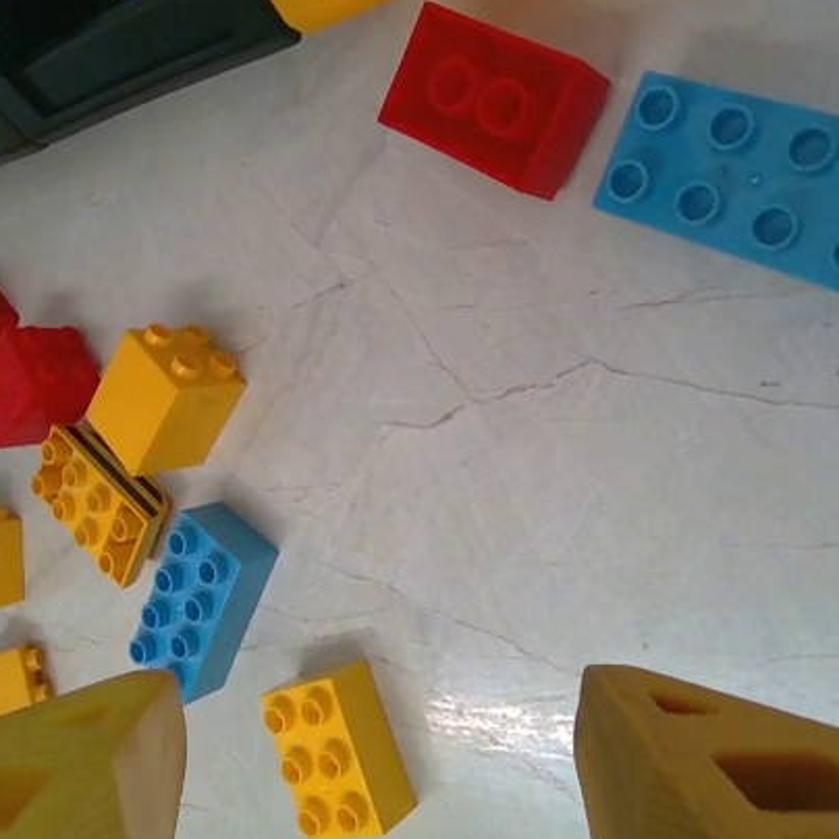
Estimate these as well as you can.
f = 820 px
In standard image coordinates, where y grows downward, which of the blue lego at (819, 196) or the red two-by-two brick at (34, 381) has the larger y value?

The red two-by-two brick

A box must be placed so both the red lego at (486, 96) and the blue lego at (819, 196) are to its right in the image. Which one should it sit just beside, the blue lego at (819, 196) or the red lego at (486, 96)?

The red lego

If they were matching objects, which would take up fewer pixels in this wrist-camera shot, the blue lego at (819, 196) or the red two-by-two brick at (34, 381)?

The red two-by-two brick

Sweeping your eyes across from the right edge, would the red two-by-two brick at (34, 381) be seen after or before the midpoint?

After

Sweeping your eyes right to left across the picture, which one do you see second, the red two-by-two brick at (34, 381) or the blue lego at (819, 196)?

The red two-by-two brick

